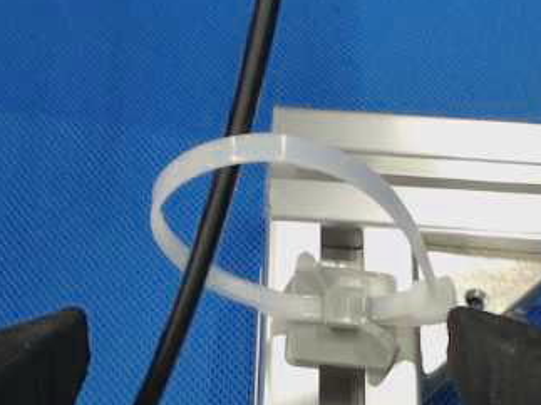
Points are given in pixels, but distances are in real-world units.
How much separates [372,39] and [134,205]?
0.077m

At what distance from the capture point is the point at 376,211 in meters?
0.210

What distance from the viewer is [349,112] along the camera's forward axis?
225mm

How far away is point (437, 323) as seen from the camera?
0.199 m

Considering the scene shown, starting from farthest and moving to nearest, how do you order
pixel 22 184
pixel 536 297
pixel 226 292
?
pixel 22 184 → pixel 536 297 → pixel 226 292

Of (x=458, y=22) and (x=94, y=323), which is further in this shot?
(x=458, y=22)

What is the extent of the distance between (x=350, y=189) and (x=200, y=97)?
64 millimetres

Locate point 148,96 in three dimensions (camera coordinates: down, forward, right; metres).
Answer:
(-0.025, 0.262, -0.029)

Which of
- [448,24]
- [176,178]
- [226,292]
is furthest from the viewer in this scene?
[448,24]

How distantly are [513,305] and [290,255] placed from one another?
0.044 m

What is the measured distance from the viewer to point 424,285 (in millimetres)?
192

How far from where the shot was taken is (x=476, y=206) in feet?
0.704

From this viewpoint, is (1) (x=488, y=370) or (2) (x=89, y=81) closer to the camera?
(1) (x=488, y=370)

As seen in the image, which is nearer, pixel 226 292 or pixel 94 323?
pixel 226 292

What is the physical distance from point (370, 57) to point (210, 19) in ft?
0.136

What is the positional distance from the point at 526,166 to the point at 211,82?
0.272ft

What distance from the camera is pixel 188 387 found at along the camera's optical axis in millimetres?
220

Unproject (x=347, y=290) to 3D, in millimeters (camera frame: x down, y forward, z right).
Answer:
(16, 195, 14)

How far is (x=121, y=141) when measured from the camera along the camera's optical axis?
25.4 centimetres

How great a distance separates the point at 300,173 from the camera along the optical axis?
21.7cm

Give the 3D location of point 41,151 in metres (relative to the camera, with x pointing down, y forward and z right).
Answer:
(-0.012, 0.251, -0.053)

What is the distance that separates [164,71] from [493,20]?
8.6cm

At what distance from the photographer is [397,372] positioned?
0.193 metres
